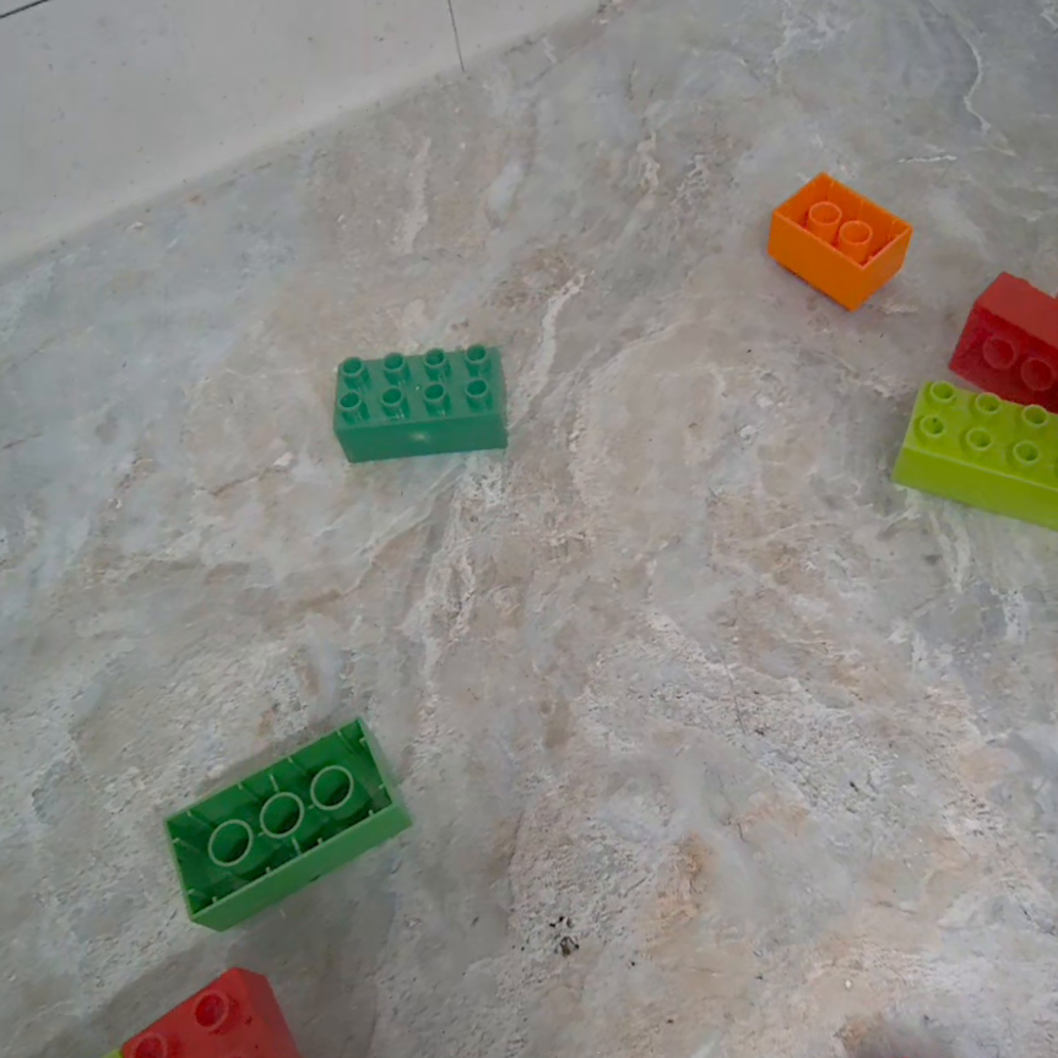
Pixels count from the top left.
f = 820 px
In the frame, the orange brick located at x=837, y=242 relative to the red lego brick located at x=1042, y=354 is on the left.
Vertical direction of the green brick located at x=1002, y=456 from the orange brick located at x=837, y=242 in the frame: down
In this picture, the orange brick located at x=837, y=242 is positioned, with respect to the green brick located at x=1002, y=456, to the left.
